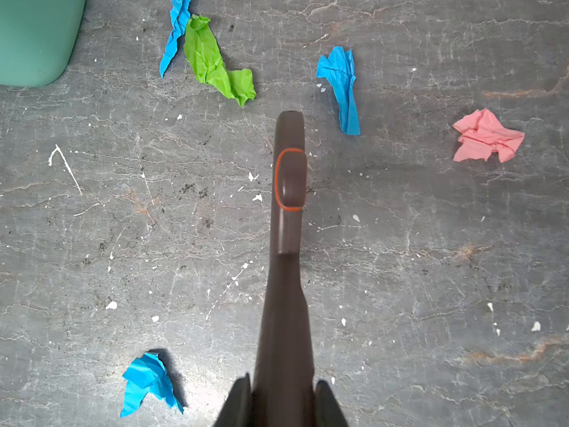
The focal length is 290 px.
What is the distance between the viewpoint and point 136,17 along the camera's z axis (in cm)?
37.4

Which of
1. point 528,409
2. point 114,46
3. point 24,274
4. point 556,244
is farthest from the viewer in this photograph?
point 114,46

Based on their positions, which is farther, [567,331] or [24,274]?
[24,274]

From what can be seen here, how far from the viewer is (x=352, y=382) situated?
0.949 feet

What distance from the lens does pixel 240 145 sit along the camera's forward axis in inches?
13.35

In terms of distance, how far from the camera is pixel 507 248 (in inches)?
12.01

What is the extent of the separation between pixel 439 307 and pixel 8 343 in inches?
18.69

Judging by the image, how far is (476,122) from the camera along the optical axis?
1.044ft

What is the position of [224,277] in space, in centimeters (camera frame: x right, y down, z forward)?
(-6.7, 6.6, 31.4)

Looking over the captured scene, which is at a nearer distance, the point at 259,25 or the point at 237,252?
the point at 237,252

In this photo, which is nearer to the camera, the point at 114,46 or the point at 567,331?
the point at 567,331

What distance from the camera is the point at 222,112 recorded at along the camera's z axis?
1.139 feet

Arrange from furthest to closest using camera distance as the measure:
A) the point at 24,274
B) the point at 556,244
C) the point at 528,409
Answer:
the point at 24,274
the point at 556,244
the point at 528,409

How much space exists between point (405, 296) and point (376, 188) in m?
0.113

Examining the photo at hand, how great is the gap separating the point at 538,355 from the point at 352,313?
0.188m

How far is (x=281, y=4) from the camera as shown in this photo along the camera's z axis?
0.367 metres

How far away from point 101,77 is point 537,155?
1.686ft

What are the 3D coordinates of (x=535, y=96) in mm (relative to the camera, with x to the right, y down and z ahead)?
(280, -121, 332)

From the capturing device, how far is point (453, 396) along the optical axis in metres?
0.283

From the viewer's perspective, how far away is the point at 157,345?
12.01 inches

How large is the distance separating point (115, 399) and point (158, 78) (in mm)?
348

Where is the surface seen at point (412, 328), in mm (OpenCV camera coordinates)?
(132, 113, 296)

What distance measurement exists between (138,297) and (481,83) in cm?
44.7
